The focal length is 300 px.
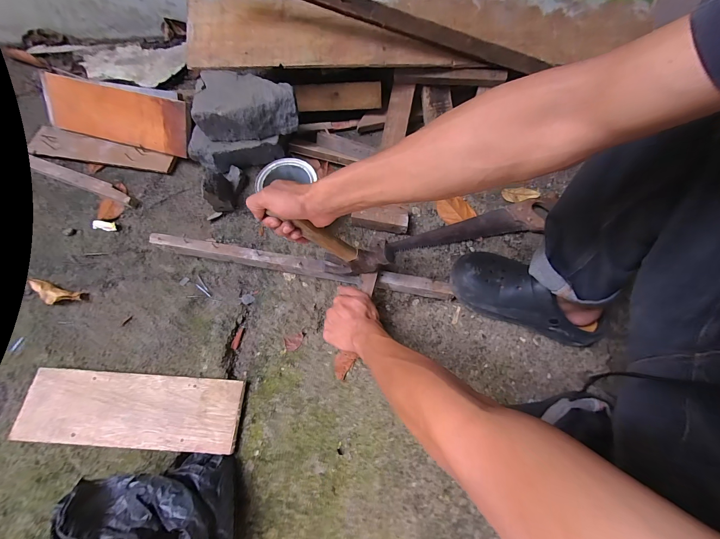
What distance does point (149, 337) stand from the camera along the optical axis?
0.568 meters

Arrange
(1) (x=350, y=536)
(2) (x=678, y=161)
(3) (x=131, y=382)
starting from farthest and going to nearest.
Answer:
(3) (x=131, y=382), (1) (x=350, y=536), (2) (x=678, y=161)

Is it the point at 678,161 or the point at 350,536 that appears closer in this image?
the point at 678,161

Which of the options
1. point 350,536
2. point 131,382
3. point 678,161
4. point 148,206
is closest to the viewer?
point 678,161

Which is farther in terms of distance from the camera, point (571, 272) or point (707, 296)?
point (571, 272)

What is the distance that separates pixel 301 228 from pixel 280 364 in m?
0.262

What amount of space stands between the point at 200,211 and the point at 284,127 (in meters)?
0.254

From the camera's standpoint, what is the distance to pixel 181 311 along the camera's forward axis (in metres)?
0.589

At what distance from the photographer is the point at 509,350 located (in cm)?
55.9

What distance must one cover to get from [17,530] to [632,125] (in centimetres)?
89.5

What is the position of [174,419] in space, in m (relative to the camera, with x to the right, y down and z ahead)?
(-0.304, 0.247, 0.499)

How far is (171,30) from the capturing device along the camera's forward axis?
2.654ft

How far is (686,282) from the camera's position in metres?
0.325

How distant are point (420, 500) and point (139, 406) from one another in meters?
0.479

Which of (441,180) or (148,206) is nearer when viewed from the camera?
(441,180)

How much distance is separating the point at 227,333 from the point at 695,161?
673mm

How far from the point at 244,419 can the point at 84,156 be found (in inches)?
27.12

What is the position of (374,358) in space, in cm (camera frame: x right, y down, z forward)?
(1.8, 10.7, 36.3)

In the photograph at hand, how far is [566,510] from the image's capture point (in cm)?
15.1

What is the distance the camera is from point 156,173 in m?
0.691

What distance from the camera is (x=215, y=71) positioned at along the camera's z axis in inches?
24.04

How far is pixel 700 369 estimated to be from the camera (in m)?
0.302

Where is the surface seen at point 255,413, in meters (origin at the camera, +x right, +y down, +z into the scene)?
(-0.179, 0.247, 0.520)
